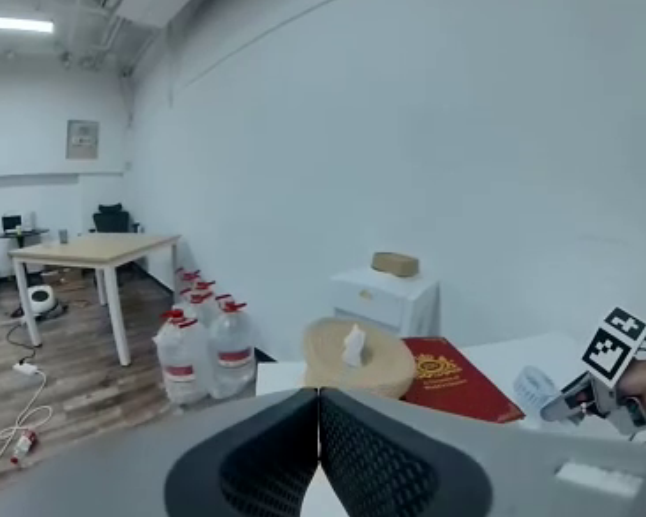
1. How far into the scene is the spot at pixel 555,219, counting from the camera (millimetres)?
697 mm
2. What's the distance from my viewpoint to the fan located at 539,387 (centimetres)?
37.1 cm
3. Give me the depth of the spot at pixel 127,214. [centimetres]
342.3 cm
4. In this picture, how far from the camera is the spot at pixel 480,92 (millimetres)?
769 mm
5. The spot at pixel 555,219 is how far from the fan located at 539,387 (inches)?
23.7 in
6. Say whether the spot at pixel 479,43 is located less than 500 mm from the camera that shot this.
No
